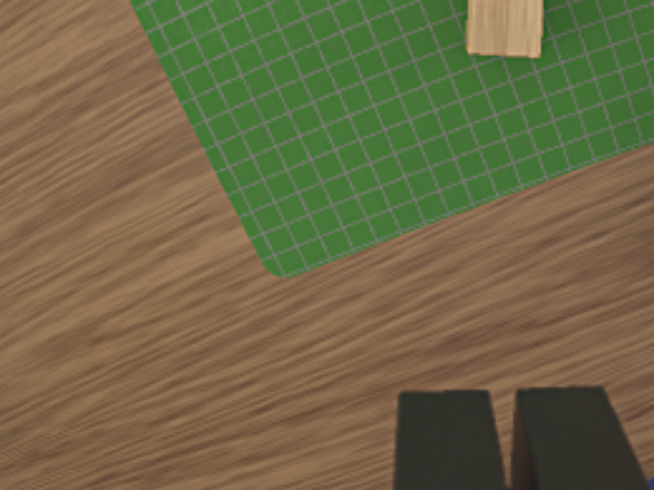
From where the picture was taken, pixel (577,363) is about 35.1cm away.
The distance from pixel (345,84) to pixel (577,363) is 16.1cm.
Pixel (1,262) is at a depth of 35.3cm.
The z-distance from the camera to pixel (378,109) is 31.3cm.
